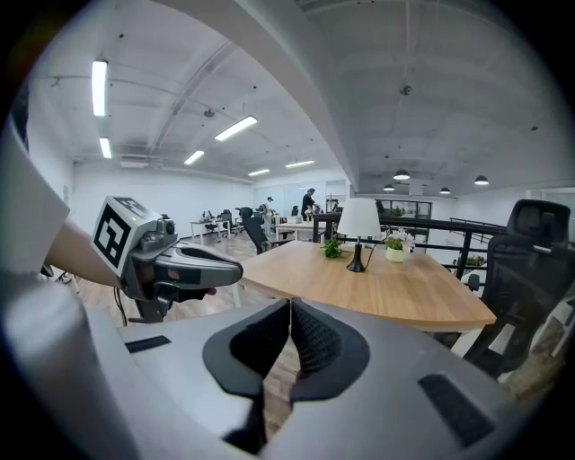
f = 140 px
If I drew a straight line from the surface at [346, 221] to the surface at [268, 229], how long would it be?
16.6 ft.
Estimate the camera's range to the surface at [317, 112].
4.1 ft.
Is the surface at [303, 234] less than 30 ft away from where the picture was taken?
Yes.
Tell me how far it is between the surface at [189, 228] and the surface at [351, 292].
22.0 ft.
